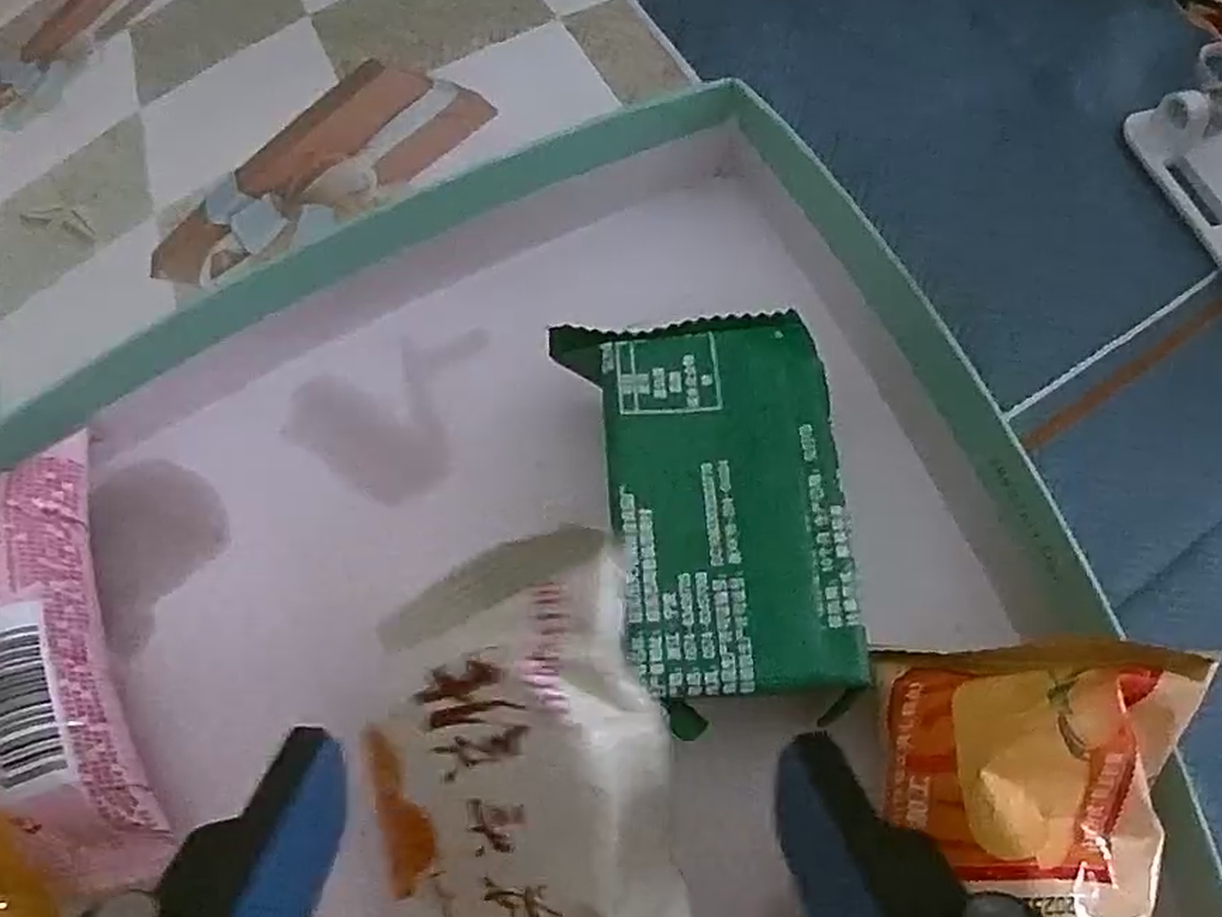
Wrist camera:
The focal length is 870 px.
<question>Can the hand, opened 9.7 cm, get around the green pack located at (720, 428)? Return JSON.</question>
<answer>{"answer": true}</answer>
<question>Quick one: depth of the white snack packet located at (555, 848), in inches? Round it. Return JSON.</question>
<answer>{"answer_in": 5}</answer>
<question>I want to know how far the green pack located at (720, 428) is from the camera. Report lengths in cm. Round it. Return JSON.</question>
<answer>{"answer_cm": 15}</answer>
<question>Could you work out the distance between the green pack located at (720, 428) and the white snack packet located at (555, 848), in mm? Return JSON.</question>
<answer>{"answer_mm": 76}</answer>
